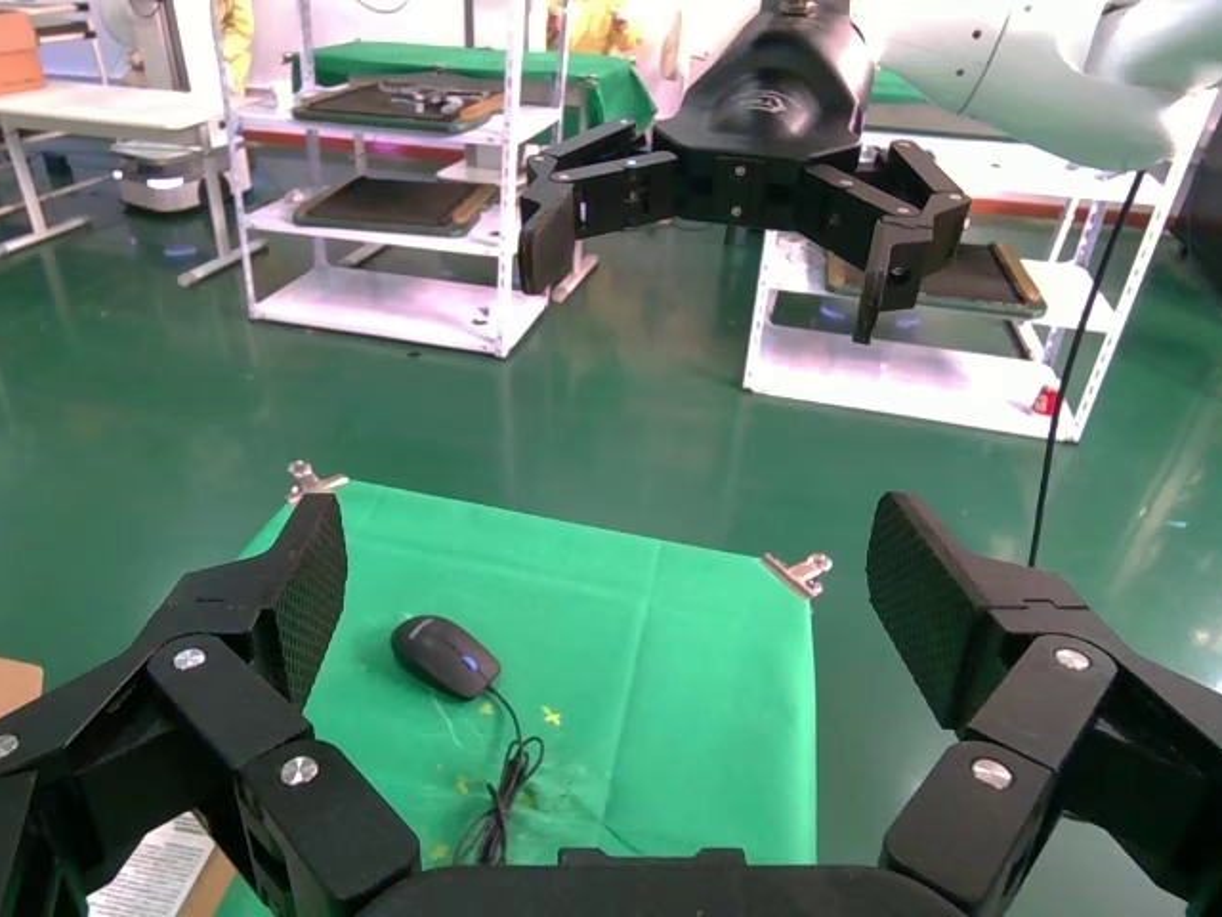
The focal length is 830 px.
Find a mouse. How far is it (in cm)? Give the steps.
Pixel: (438, 650)
Edges: (401, 625), (488, 687)
Size in the image = √((488 − 401)² + (687 − 625)²) = 107 px
Actual size ≈ 9.9 cm
Depth = focal length × actual size / size in the image = 830 × 9.9 / 107 = 76.8 cm
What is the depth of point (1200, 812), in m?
0.094
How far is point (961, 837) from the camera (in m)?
0.077
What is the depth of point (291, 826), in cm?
7.9
